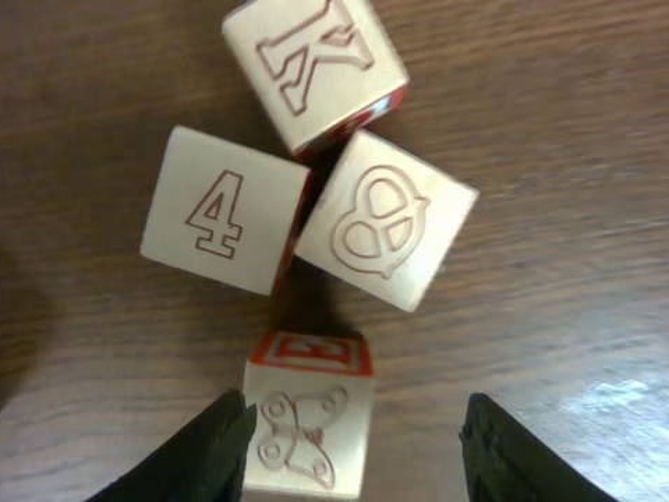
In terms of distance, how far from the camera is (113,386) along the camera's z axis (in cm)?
13.9

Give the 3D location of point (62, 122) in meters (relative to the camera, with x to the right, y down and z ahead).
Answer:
(-0.077, -0.037, 0.131)

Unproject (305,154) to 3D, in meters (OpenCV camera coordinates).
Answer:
(-0.007, -0.024, 0.112)

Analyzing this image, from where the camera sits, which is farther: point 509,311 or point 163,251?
point 509,311

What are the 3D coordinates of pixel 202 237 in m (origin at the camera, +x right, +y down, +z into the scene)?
(-0.029, -0.003, 0.102)

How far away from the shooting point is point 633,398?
0.442 ft

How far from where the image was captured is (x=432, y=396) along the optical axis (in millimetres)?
137

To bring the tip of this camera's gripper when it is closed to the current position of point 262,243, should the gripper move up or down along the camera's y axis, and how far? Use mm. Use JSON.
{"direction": "up", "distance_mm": 36}

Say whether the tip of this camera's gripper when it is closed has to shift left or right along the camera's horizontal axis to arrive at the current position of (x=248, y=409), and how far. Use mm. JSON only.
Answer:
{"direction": "left", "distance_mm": 24}

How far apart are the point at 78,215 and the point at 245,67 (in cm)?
7.1

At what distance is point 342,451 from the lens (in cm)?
10.7

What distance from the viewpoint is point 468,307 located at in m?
0.133

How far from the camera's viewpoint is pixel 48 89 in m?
0.130

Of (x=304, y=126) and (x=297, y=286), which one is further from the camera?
(x=297, y=286)

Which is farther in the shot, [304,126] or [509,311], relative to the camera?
[509,311]

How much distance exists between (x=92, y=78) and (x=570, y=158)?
13.8 cm

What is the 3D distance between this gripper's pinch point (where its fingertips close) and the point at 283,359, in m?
0.023

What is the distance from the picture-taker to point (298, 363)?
4.25 inches

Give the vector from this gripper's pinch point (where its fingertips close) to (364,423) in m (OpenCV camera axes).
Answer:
(0.003, 0.006, 0.012)

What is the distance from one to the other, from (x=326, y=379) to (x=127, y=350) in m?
0.068

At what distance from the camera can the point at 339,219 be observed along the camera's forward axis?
10.0cm

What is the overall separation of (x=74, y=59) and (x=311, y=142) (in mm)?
79

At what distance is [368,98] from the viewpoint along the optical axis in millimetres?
98

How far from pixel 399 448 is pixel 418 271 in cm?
6.8

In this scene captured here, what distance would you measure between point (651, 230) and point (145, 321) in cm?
15.2
